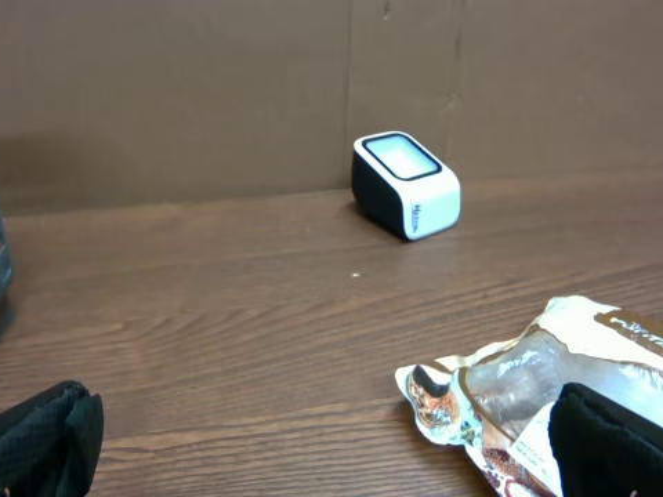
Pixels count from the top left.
* **the point at x=602, y=112 observed depth:** 65.7 cm
* **the point at x=304, y=243 observed depth:** 50.4 cm
* **the point at x=417, y=113 observed depth:** 60.6 cm
* **the point at x=315, y=344 observed depth:** 36.0 cm
* **the point at x=569, y=392 observed depth:** 9.1 cm
* **the point at x=513, y=381 observed depth:** 28.4 cm
* **the point at x=332, y=258 depth:** 47.5 cm
